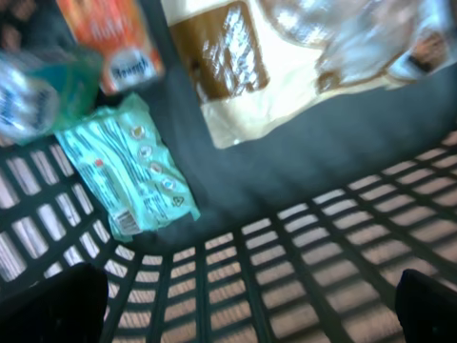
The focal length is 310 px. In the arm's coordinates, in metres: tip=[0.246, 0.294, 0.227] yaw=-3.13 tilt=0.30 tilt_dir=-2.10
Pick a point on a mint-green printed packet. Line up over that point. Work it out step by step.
Mint-green printed packet: pixel (117, 152)
Spot straight below the gripper: (215, 166)
Error right in the image ≈ -0.080 m
Error up in the image ≈ 0.016 m
Image right, in the arm's axes = (cos(yaw), sin(yaw)) = (cos(-3.13), sin(-3.13)) = (-1.000, -0.012)
Image up, in the arm's axes = (-sin(yaw), cos(yaw)) = (0.012, -1.000)
Move = error right × image right + error up × image up = -0.080 × (-1.000, -0.012) + 0.016 × (0.012, -1.000) = (0.080, -0.015) m
Target = tip + move = (0.246, 0.294) + (0.080, -0.015) = (0.326, 0.279) m
Length of the move = √(0.080² + (-0.015)²) = 0.081 m
Lined up already (within 0.02 m)? 0.081 ≥ 0.02, so no
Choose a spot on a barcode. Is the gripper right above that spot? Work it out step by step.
Barcode: pixel (126, 220)
Spot straight below the gripper: (215, 166)
Error right in the image ≈ -0.078 m
Error up in the image ≈ -0.043 m
Image right, in the arm's axes = (cos(yaw), sin(yaw)) = (cos(-3.13), sin(-3.13)) = (-1.000, -0.012)
Image up, in the arm's axes = (-sin(yaw), cos(yaw)) = (0.012, -1.000)
Move = error right × image right + error up × image up = -0.078 × (-1.000, -0.012) + (-0.043) × (0.012, -1.000) = (0.077, 0.044) m
Target = tip + move = (0.246, 0.294) + (0.077, 0.044) = (0.323, 0.338) m
Length of the move = √(0.077² + 0.044²) = 0.089 m
Lined up (within 0.02 m)? 0.089 ≥ 0.02, so no
